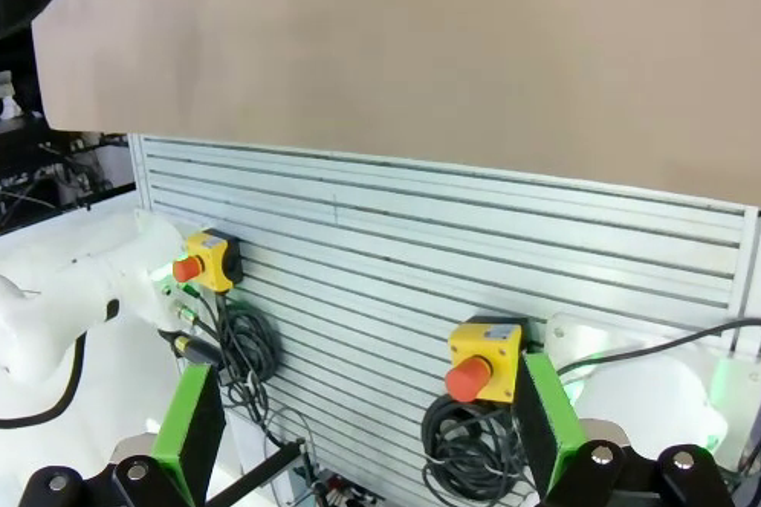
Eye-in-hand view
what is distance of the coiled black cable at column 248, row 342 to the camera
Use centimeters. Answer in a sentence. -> Its depth is about 90.6 cm.
